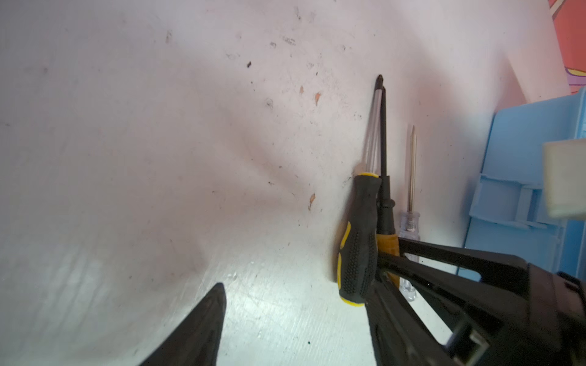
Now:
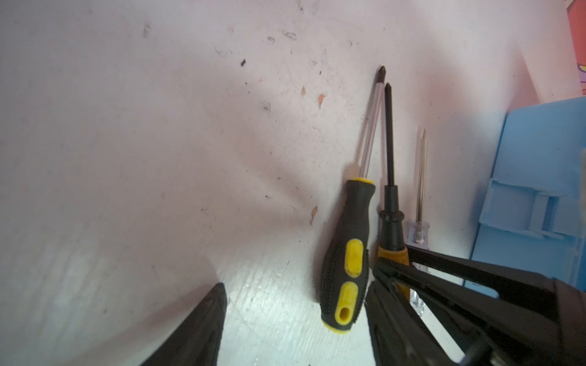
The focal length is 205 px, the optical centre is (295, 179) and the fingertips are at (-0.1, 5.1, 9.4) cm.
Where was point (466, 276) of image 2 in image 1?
[452, 262]
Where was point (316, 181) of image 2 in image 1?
[314, 171]
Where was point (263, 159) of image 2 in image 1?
[266, 149]
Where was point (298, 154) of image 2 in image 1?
[298, 146]
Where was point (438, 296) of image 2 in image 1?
[425, 282]
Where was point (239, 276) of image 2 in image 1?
[245, 254]
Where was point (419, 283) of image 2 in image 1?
[408, 271]
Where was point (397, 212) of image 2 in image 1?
[388, 199]
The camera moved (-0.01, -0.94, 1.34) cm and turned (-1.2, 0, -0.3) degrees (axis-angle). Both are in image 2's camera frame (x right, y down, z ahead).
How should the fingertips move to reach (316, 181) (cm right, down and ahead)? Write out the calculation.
In image 1: (314, 171)
Lens distortion: small
With the camera's turn undone = (314, 171) rotated by (1.2, 0, 0.3) degrees = (314, 167)
Disparity in y = 167 - 181 = -14 px
Pixels from centre = 167 - 179 = -12 px
Depth = (focal length * move down - pixels from centre * move ahead) / disparity = (205 * (-0.94) - (-12) * 1.34) / (-14) = (-192.7 - (-16.08)) / (-14) = -176.62 / (-14) = 12.6 cm
Right of the camera = (x - centre x) * depth / focal length = (316 - 295) * 12.6 / 205 = 1.3 cm
Down from the camera = (y - centre y) * depth / focal length = (181 - 179) * 12.6 / 205 = 0.1 cm
Offset = (right, down, depth) - fingertips = (1.3, 0.1, 12.6) - (-0.1, 5.1, 9.4) = (1.4, -5.0, 3.2) cm
Between the fingers? no
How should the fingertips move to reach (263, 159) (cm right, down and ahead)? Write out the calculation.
In image 1: (266, 149)
Lens distortion: small, but non-square pixels can throw off triangulation
Depth ≈ 10.7 cm
Right of the camera = (x - centre x) * depth / focal length = (263 - 295) * 10.7 / 205 = -1.7 cm
Down from the camera = (y - centre y) * depth / focal length = (159 - 179) * 10.7 / 205 = -1.0 cm
Offset = (right, down, depth) - fingertips = (-1.7, -1.0, 10.7) - (-0.1, 5.1, 9.4) = (-1.6, -6.1, 1.3) cm
Between the fingers? no
